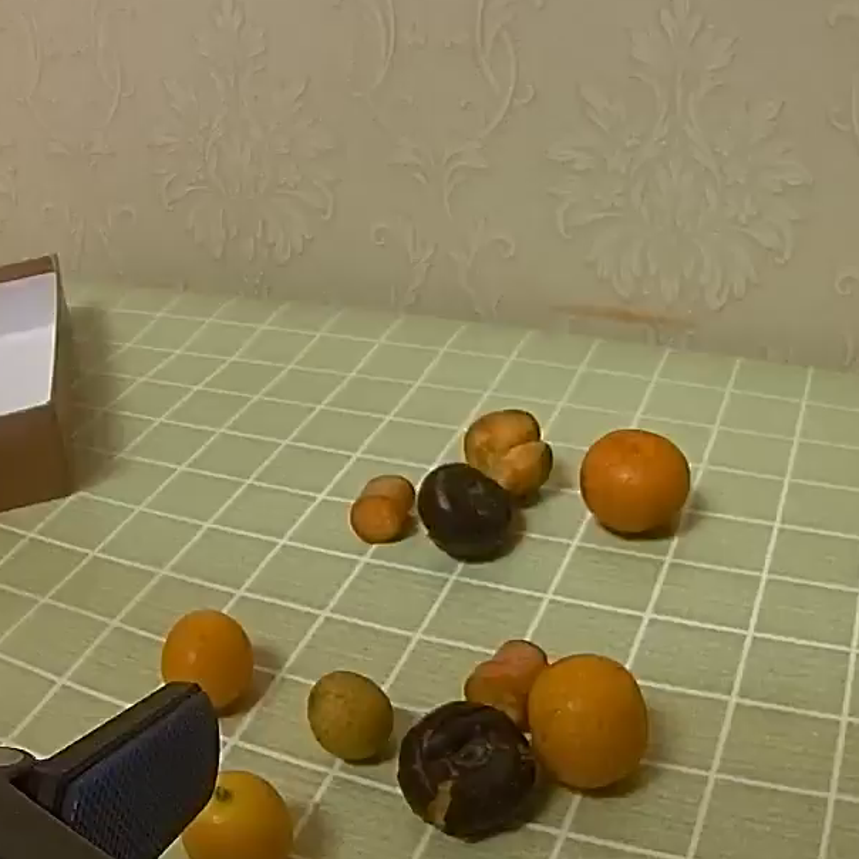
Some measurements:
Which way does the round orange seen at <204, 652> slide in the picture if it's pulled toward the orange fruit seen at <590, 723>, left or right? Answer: right
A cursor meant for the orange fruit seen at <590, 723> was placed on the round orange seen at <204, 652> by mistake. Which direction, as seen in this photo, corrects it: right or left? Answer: right
